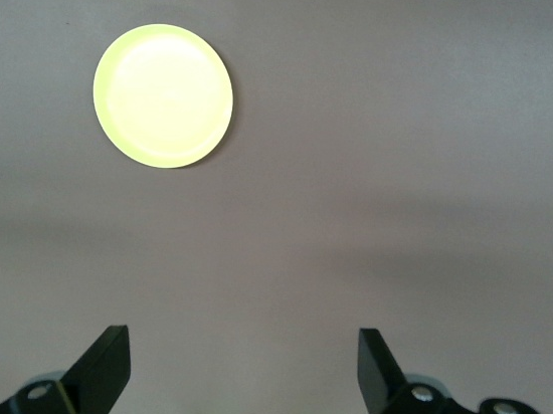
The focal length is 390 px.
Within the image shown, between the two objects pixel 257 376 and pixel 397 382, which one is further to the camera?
pixel 257 376

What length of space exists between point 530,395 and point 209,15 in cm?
76.4

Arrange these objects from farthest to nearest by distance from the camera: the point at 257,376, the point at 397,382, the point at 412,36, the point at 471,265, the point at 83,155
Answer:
1. the point at 257,376
2. the point at 471,265
3. the point at 83,155
4. the point at 412,36
5. the point at 397,382

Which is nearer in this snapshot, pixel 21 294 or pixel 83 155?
pixel 83 155

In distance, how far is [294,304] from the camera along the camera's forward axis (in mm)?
602

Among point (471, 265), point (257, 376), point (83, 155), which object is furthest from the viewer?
point (257, 376)

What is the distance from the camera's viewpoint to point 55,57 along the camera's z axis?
51.1 cm

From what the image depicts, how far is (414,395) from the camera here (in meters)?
0.105

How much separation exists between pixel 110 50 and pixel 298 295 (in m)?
0.433

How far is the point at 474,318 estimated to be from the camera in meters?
0.606

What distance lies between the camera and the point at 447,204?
1.836ft

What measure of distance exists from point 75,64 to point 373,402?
1.812 ft

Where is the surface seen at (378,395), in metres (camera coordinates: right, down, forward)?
(0.032, 0.058, 0.122)

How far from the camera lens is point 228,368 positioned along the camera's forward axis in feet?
2.075

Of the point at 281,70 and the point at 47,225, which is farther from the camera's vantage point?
the point at 47,225

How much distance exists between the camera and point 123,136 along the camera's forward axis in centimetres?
53.0

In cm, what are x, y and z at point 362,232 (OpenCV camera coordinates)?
(12.6, 3.7, 57.1)

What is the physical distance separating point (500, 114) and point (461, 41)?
0.113 m

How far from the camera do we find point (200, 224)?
22.45 inches

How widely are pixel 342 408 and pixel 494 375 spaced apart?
9.87 inches

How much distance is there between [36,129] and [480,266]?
67.3 centimetres

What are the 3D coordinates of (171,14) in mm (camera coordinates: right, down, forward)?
(-137, -251, 497)

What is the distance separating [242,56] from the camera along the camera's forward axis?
0.509 metres
